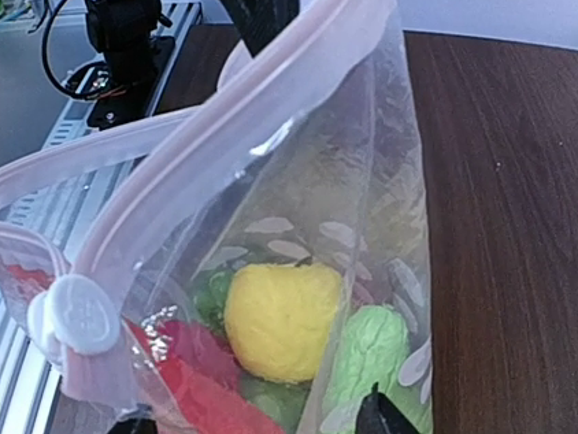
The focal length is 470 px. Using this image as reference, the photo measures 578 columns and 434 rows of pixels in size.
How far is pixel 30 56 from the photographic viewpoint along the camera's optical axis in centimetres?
62.6

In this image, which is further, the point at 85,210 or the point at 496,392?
the point at 85,210

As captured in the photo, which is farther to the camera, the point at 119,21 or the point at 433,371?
the point at 119,21

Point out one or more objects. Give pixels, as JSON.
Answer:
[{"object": "yellow lemon", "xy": [281, 319]}, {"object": "white slider", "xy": [74, 319]}, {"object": "zipper", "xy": [218, 100]}]

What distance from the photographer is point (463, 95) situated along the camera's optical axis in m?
0.562

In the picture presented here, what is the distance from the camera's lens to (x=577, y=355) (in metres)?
0.356

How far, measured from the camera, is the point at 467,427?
1.072 ft

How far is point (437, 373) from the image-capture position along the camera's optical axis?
0.356m

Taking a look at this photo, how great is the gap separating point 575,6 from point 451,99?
35.6 centimetres

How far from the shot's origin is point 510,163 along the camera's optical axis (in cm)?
49.2

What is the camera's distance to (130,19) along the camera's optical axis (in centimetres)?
46.7

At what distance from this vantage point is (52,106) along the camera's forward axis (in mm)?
551

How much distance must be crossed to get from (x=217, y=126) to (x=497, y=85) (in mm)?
602

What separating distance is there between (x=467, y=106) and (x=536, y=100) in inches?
4.48

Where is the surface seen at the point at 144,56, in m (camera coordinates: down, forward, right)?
(-0.201, 0.541, -0.181)

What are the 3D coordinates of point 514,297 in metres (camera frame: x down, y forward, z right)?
(0.078, 0.393, 0.208)

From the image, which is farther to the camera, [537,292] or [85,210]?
[85,210]

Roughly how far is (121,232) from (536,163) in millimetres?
526
